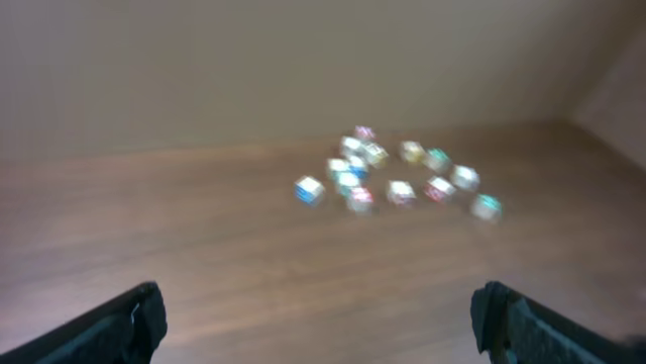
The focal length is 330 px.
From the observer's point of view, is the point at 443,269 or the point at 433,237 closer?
the point at 443,269

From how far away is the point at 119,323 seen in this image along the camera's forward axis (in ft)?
0.248

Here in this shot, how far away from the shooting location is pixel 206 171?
62.4cm

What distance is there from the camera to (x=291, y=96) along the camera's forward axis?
652 millimetres

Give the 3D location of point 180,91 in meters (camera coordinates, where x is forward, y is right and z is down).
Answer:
(0.581, -0.255, -0.163)

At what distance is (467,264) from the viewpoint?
0.537m

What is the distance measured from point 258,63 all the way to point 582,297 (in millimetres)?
664

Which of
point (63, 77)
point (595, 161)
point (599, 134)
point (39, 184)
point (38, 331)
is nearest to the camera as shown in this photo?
point (38, 331)

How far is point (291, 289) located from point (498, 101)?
70.4 centimetres

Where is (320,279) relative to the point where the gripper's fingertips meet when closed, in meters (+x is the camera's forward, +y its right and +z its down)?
(0.392, -0.004, 0.110)

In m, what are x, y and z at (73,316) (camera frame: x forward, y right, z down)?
(0.409, -0.316, 0.169)

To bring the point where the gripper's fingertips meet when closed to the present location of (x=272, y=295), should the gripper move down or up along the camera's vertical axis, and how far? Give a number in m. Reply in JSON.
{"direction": "down", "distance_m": 0.125}

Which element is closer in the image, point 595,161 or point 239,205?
point 239,205

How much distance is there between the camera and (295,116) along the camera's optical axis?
2.256 ft

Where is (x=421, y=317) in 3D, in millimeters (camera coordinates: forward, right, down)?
(461, 139, 191)

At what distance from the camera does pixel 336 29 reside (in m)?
0.583

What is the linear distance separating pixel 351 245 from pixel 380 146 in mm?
290

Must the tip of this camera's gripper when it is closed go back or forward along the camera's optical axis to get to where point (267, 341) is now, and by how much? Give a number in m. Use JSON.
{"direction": "forward", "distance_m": 0.320}

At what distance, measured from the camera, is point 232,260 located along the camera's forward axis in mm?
493

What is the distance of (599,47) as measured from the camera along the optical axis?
31.13 inches

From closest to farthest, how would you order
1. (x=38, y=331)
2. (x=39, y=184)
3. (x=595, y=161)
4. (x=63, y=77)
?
(x=38, y=331), (x=63, y=77), (x=39, y=184), (x=595, y=161)

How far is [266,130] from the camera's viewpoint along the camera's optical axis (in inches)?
27.25

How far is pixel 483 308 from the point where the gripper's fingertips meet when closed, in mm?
48

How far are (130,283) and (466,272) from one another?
503 millimetres

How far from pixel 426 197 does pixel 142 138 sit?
559 mm

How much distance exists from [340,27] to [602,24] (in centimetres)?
63.6
